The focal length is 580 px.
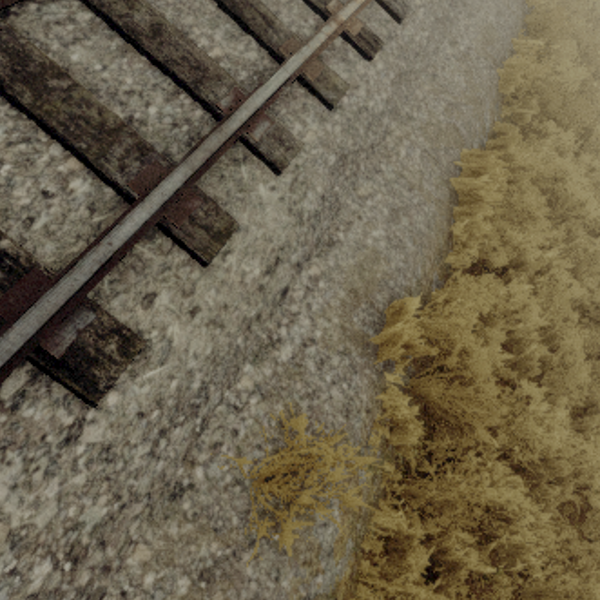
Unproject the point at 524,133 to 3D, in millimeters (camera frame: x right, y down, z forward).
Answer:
(3284, -2426, 7905)

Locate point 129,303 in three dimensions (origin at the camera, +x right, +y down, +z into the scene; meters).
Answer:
(-0.91, -0.01, 3.30)

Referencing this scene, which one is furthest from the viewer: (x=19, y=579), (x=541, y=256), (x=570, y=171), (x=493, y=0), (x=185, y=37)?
(x=493, y=0)

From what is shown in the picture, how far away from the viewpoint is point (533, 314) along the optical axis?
18.4 ft

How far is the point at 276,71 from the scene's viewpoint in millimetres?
4442

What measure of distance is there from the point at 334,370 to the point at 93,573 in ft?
5.75

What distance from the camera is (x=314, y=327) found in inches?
161

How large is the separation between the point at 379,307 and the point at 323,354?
684mm

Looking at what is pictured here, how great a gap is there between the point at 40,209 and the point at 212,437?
5.12 ft

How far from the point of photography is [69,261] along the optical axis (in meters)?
3.20

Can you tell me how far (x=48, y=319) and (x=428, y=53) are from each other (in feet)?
16.9

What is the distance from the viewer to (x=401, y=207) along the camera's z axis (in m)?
5.01

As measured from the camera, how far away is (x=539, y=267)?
241 inches

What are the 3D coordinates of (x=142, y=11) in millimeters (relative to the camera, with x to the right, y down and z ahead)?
(-1131, -2074, 3948)

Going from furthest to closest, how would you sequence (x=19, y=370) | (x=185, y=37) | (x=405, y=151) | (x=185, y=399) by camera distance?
(x=405, y=151) → (x=185, y=37) → (x=185, y=399) → (x=19, y=370)

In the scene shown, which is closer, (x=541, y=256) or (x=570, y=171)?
(x=541, y=256)

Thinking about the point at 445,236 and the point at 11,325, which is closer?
the point at 11,325

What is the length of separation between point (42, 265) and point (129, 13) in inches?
78.7

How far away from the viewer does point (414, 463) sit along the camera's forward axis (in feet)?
14.8

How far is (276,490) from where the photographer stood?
129 inches

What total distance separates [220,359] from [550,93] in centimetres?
650

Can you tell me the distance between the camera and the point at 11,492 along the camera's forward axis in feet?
9.10

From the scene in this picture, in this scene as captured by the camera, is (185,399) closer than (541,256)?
Yes
